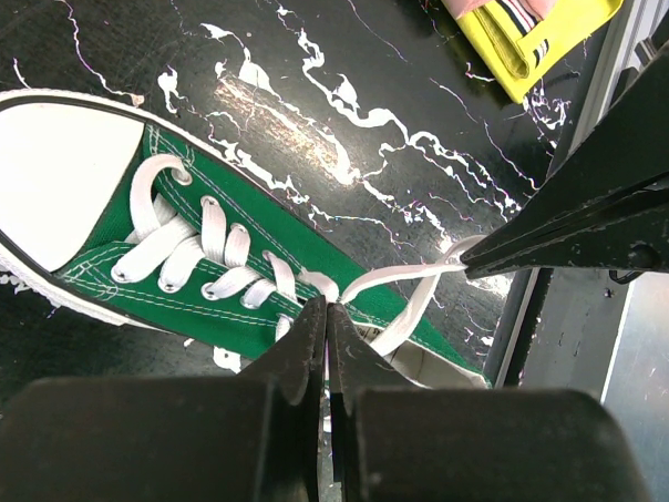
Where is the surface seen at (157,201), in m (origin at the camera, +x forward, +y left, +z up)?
(0.178, 0.073, 0.021)

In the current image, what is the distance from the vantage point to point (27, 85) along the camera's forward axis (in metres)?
0.19

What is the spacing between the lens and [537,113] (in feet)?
1.24

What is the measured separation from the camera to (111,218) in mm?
167

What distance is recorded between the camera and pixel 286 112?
0.837ft

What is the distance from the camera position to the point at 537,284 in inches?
14.82

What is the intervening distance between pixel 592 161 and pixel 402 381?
7.9cm

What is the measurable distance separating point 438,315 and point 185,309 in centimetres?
19.0

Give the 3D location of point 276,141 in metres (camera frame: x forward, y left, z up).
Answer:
(0.251, 0.034, 0.064)

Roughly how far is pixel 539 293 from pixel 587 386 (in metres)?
0.11

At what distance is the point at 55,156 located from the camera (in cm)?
16.1

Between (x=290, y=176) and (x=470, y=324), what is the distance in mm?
179

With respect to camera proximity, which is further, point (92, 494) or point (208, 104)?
point (208, 104)

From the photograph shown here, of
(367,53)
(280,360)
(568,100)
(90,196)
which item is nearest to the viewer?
(280,360)

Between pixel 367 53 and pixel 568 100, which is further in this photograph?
pixel 568 100

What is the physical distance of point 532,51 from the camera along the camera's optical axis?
32.1 centimetres

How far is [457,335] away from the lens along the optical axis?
1.055ft
